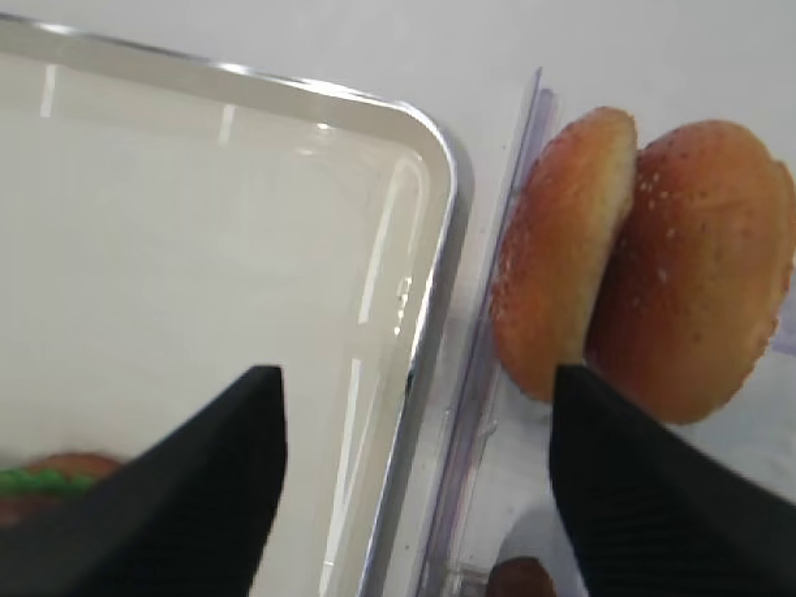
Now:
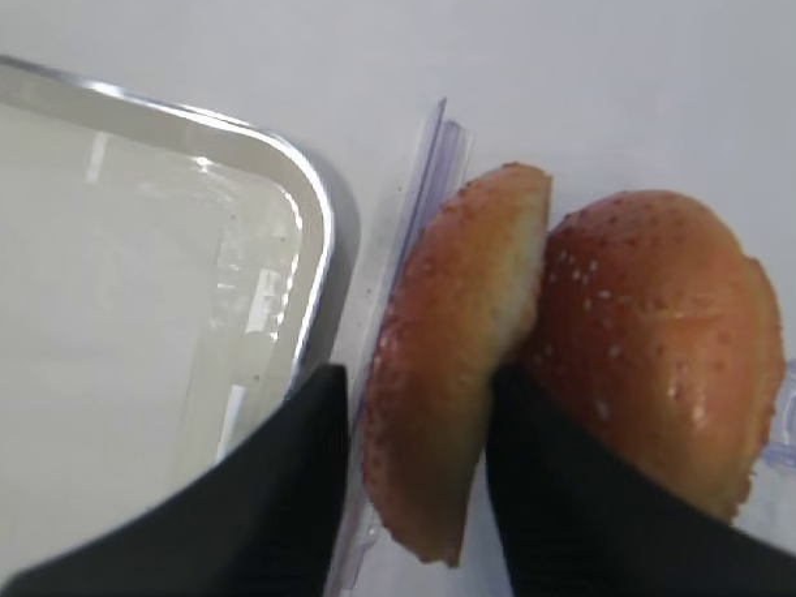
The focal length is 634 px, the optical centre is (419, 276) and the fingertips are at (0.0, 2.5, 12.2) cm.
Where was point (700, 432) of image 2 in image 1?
[734, 282]
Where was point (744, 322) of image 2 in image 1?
[766, 202]
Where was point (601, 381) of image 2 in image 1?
[661, 255]
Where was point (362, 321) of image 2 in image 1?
[477, 258]
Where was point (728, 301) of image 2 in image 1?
[754, 188]
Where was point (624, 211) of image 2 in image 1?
[680, 136]
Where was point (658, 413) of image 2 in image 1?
[703, 271]
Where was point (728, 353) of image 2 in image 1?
[753, 224]
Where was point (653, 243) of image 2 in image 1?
[700, 153]
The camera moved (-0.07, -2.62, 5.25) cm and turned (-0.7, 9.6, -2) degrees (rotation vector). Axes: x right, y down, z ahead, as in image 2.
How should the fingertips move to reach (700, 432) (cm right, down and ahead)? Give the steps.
Match in image 1: (734, 282)
Lens distortion: small
Corrected for the turn = (734, 282) rotated by (0.7, -9.6, 2) degrees = (610, 283)
Parallax in y = 283 - 432 = -149 px
Pixels from centre = 283 - 276 = 7 px
Depth = (focal length * move down - pixels from centre * move ahead) / parallax = (634 * (-2.62) - 7 * 5.25) / (-149) = (-1661.08 - 36.75) / (-149) = -1697.83 / (-149) = 11.4 cm
Right of the camera = (x - centre x) * depth / focal length = (700 - 419) * 11.4 / 634 = 5.1 cm
Down from the camera = (y - centre y) * depth / focal length = (432 - 276) * 11.4 / 634 = 2.8 cm
From the fingertips = (right, down, depth) - fingertips = (5.1, 2.8, 11.4) - (0.0, 2.5, 12.2) = (5.1, 0.3, -0.8) cm
Between the fingers? no
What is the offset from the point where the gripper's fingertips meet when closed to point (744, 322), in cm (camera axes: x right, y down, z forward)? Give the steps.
Match in image 1: (766, 202)
Lens distortion: small
Corrected for the turn = (766, 202) rotated by (0.7, -9.6, 2) degrees = (641, 209)
Parallax in y = 209 - 322 = -113 px
Pixels from centre = 209 - 276 = -67 px
Depth = (focal length * move down - pixels from centre * move ahead) / parallax = (634 * (-2.62) - (-67) * 5.25) / (-113) = (-1661.08 - (-351.75)) / (-113) = -1309.33 / (-113) = 11.6 cm
Right of the camera = (x - centre x) * depth / focal length = (744 - 419) * 11.6 / 634 = 5.9 cm
Down from the camera = (y - centre y) * depth / focal length = (322 - 276) * 11.6 / 634 = 0.8 cm
From the fingertips = (right, down, depth) - fingertips = (5.9, 0.8, 11.6) - (0.0, 2.5, 12.2) = (5.9, -1.7, -0.6) cm
Between the fingers? no
